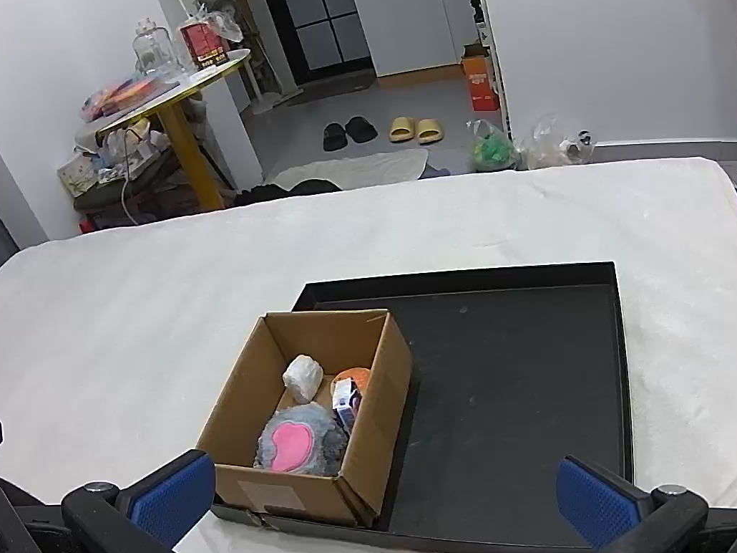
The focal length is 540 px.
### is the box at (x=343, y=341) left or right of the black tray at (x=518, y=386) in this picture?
left

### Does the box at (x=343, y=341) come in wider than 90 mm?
yes

